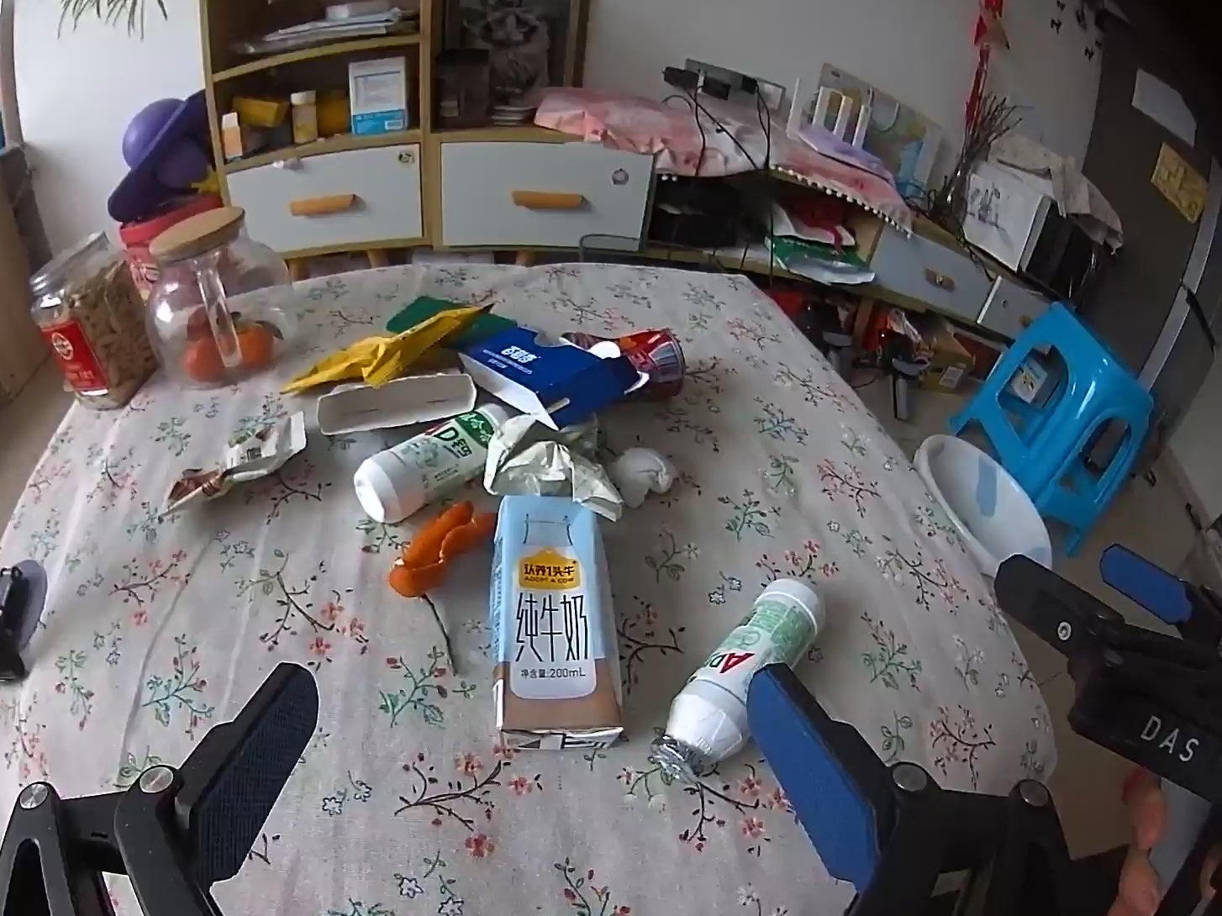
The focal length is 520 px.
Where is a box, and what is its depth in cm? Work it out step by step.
Location: (553, 623)
Opposite edges: (490, 625), (614, 618)
Span in the image = √((614 − 490)² + (625 − 618)²) = 124 px
Real span ≈ 5.3 cm
Distance = focal length × real span / span in the image = 520 × 5.3 / 124 = 22.2 cm
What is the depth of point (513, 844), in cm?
18.2
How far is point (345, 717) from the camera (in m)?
0.210
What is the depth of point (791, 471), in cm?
33.8
